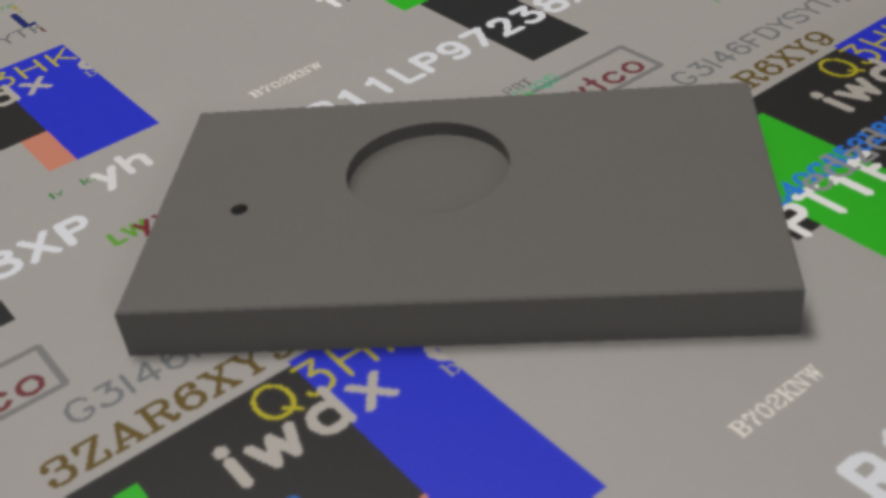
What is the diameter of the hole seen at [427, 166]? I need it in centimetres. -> 4
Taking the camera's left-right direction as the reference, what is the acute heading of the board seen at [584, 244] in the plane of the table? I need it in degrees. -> 4
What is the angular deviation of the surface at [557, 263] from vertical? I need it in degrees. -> 90
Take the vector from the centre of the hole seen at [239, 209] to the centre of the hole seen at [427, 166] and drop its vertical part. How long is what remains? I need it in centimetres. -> 4
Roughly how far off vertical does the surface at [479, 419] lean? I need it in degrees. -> 90
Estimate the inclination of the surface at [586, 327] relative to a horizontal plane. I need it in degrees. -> 90
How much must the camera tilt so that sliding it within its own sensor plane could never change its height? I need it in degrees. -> 52
